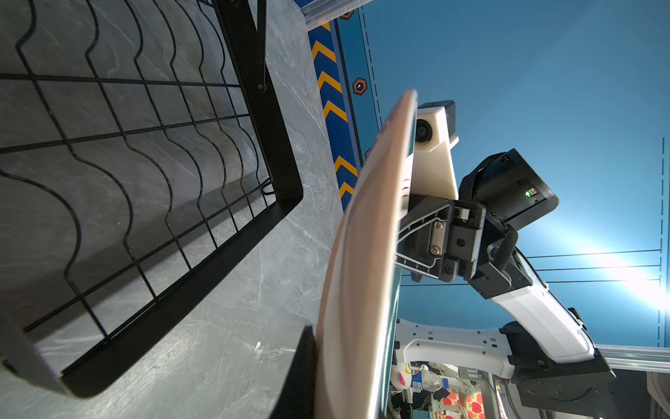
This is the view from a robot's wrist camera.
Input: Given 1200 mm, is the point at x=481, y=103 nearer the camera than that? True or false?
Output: True
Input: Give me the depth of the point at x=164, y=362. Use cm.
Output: That's 21.5 cm.
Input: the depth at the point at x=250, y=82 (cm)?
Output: 31.4 cm.
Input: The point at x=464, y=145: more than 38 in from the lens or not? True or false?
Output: False
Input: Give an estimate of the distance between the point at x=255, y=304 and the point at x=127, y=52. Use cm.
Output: Straight line: 29.7 cm.
